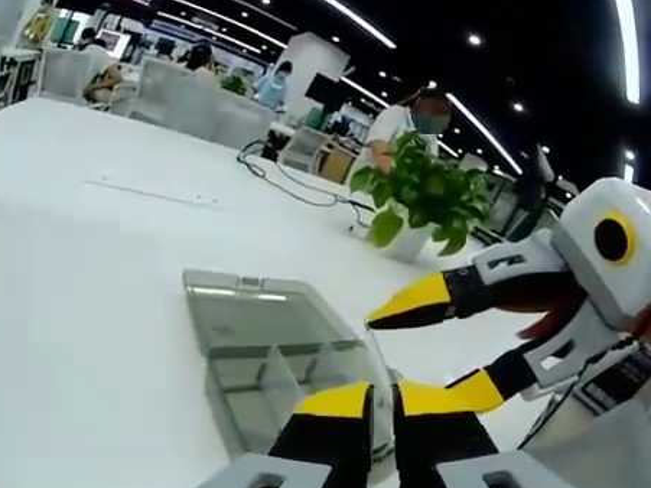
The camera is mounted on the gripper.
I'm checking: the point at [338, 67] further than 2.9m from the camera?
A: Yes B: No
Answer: A
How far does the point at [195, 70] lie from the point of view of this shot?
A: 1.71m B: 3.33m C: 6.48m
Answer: A
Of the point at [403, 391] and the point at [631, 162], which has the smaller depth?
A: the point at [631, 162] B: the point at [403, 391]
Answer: B
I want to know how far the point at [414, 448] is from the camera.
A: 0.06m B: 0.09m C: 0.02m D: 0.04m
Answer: A
